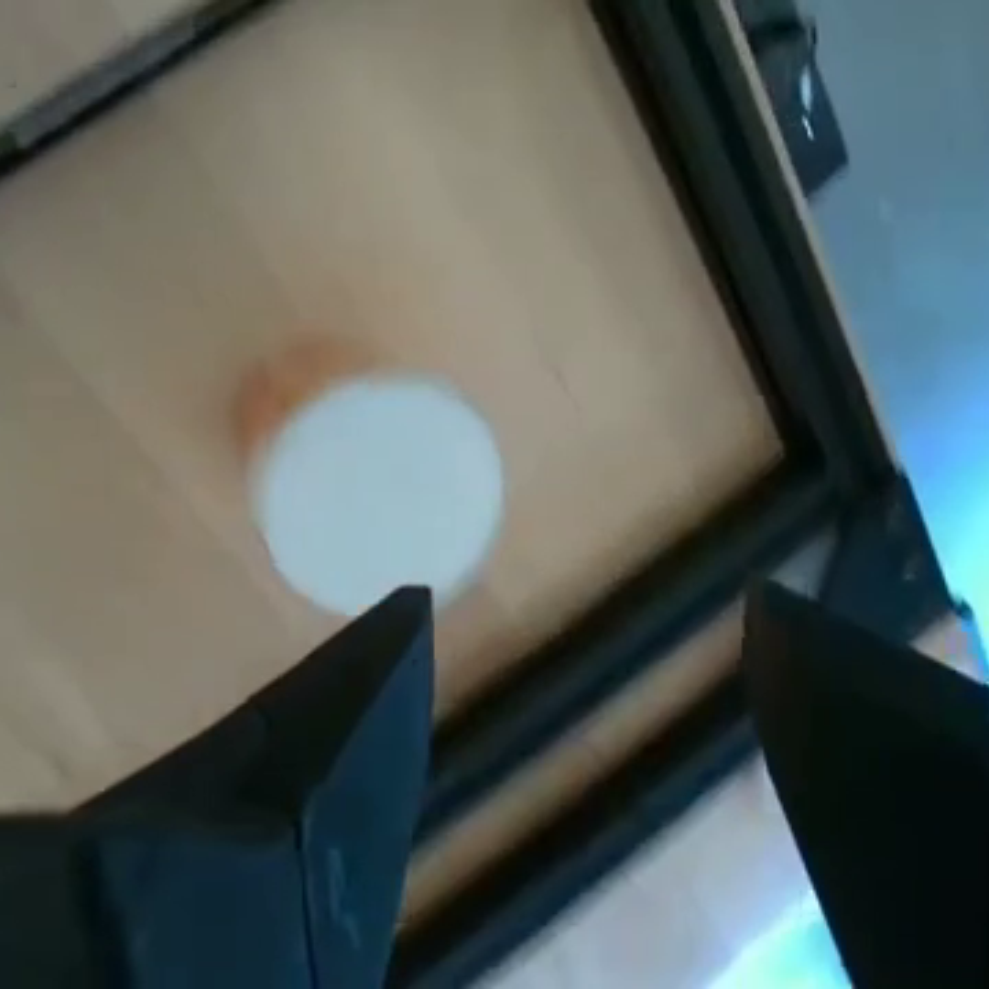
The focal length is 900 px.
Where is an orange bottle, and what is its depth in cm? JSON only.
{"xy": [377, 487], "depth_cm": 15.5}
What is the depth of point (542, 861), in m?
0.268
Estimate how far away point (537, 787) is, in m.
0.268
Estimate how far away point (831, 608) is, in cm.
26.7
